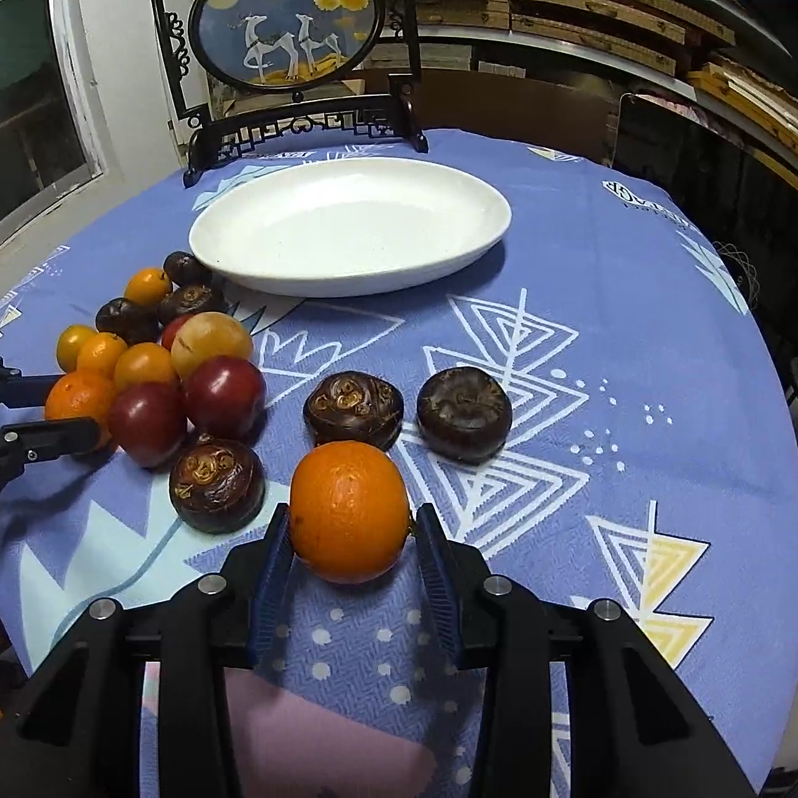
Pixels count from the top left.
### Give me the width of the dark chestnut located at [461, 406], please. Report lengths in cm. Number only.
4.0

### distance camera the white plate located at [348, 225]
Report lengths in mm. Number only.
288

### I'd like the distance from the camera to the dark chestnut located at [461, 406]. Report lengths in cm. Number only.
15.0

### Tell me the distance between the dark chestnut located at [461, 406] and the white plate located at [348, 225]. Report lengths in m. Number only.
0.214

